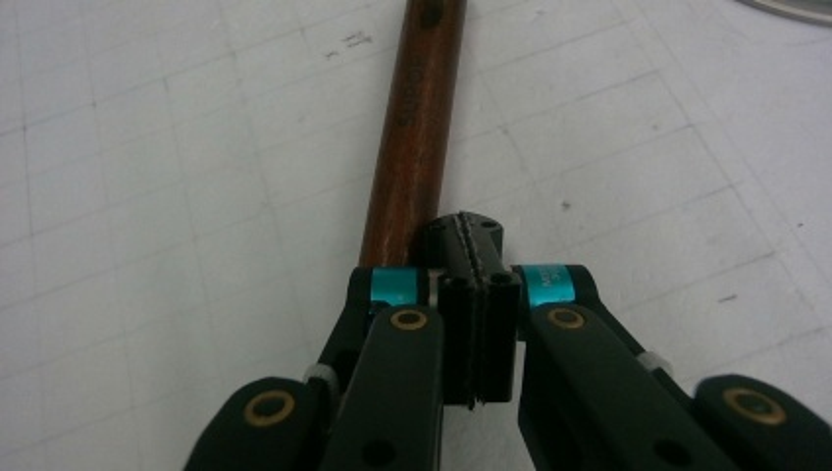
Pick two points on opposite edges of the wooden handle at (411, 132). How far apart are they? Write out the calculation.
Actual span ≈ 1.5 cm
Opposite edges: (383, 127), (446, 139)
Span in pixels = √((446 − 383)² + (139 − 127)²) = 64 px
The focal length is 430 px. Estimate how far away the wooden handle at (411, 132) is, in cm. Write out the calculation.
Depth = focal length × actual span / span in pixels = 430 × 1.5 / 64 = 10.1 cm
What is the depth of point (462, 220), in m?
0.09
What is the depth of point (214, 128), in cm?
13.1
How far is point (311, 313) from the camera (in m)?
0.11
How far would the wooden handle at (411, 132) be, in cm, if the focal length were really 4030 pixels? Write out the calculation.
Depth = focal length × actual span / span in pixels = 4030 × 1.5 / 64 = 94.5 cm
